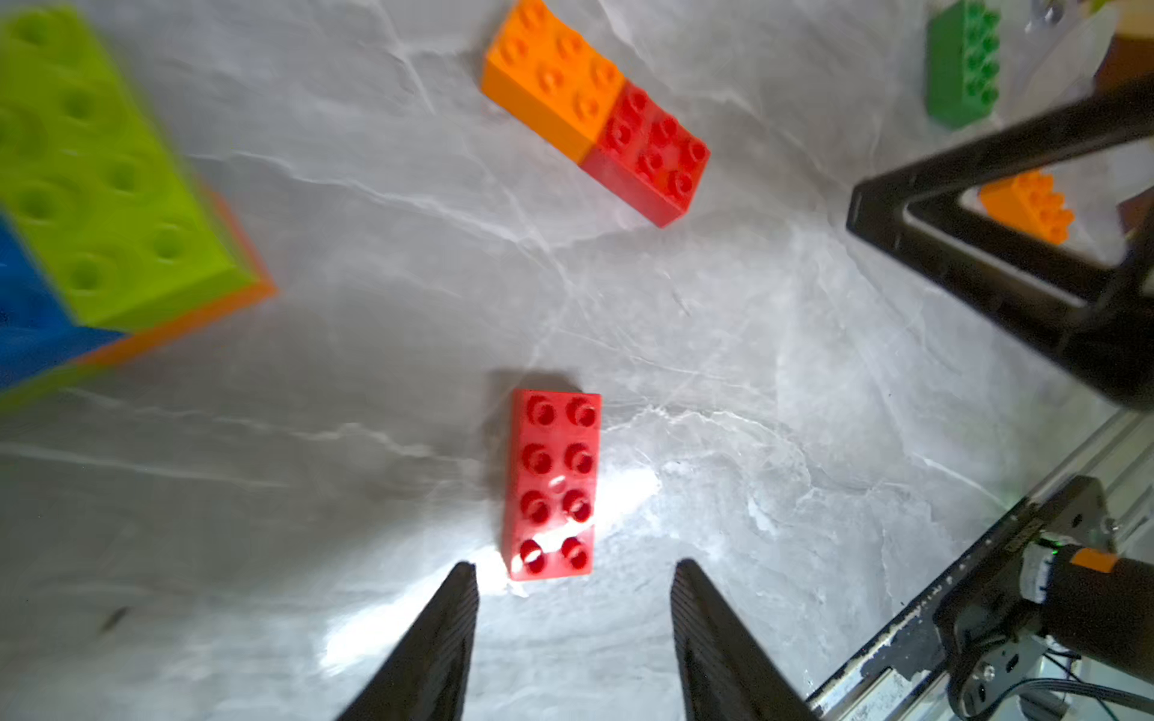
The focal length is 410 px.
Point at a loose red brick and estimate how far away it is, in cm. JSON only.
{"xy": [552, 483], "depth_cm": 14.9}
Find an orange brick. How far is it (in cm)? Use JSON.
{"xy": [1027, 205], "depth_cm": 27.3}
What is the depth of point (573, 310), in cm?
17.6
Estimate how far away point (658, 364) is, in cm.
19.0
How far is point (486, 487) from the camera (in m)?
0.160
